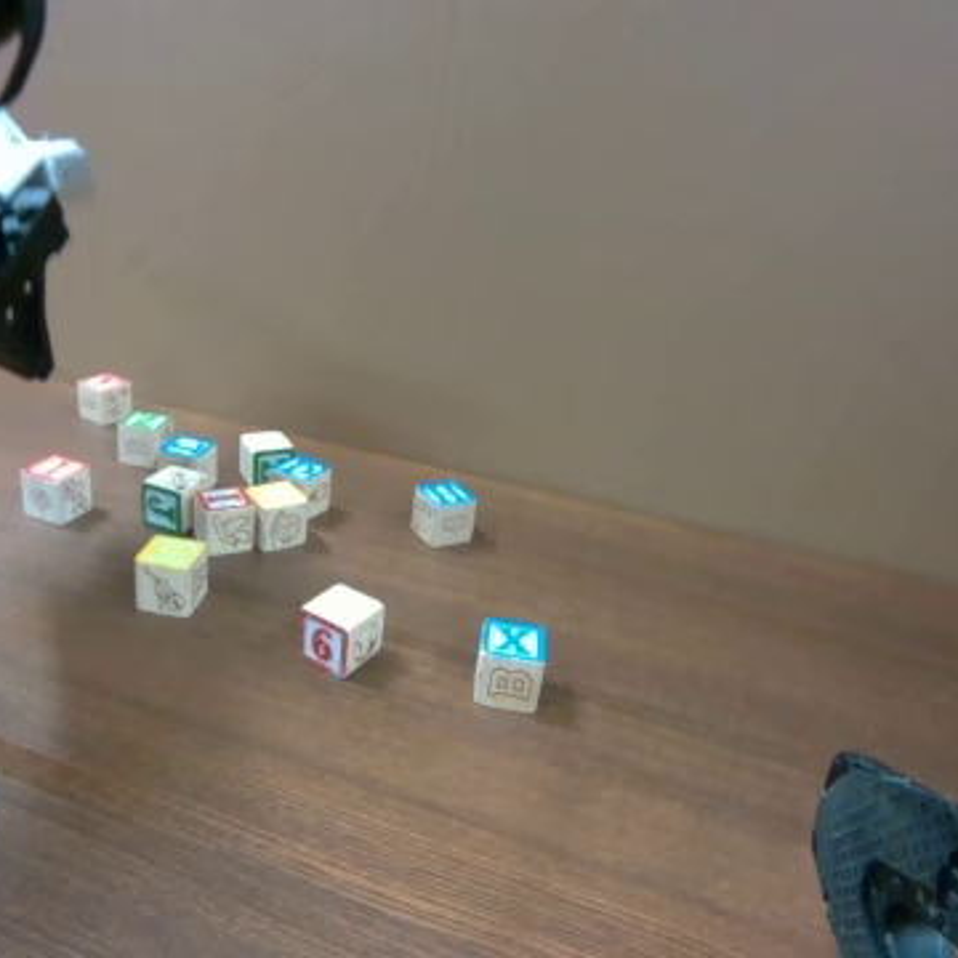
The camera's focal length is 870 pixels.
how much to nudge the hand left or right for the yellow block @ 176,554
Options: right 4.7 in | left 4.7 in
left 4.7 in
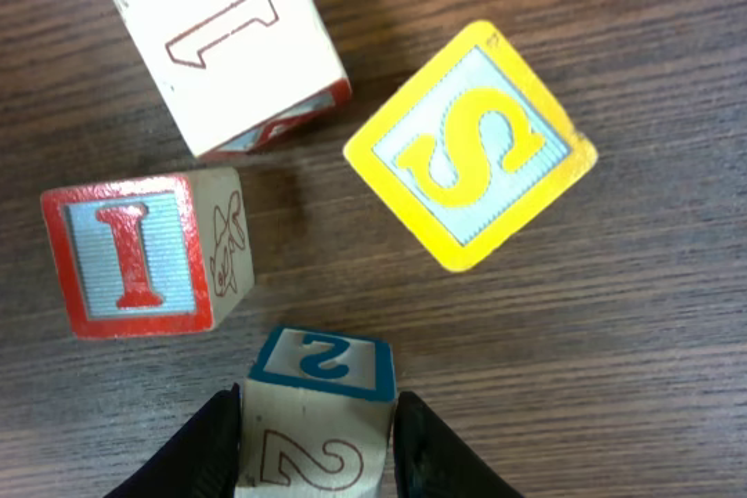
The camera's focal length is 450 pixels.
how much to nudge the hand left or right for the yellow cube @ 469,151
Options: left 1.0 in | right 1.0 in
right 1.0 in
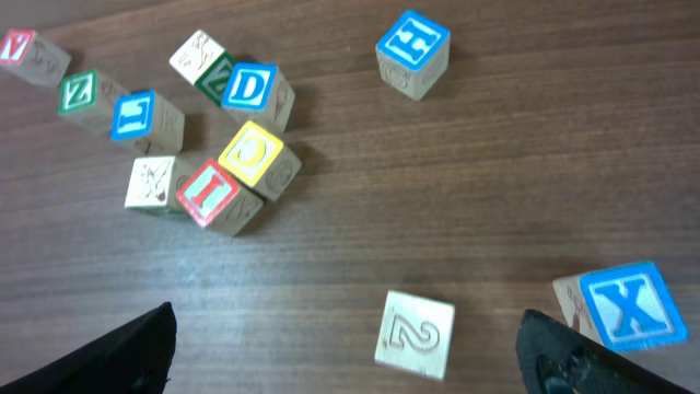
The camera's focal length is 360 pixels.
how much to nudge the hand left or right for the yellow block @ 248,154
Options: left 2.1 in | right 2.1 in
left 2.1 in
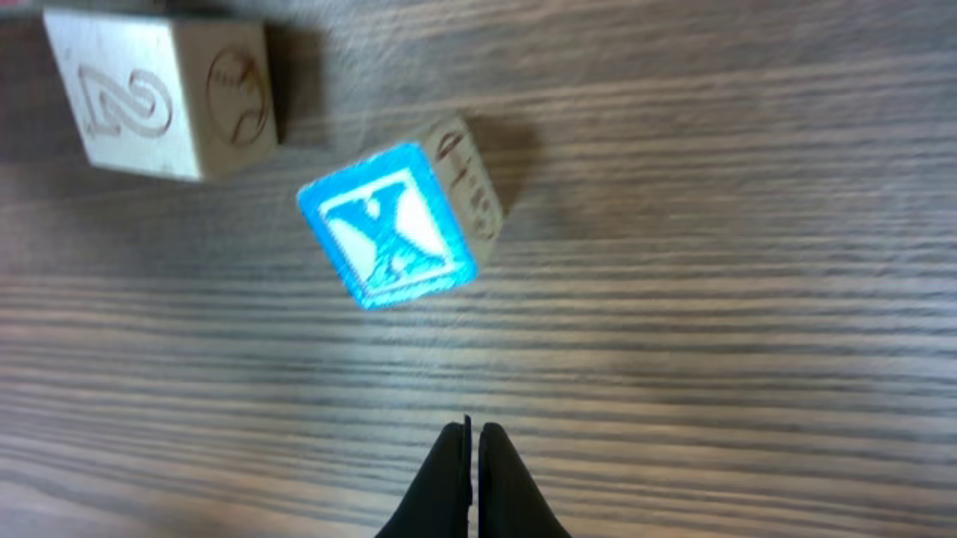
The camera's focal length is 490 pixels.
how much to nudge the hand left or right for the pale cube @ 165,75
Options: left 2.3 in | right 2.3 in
left 2.3 in
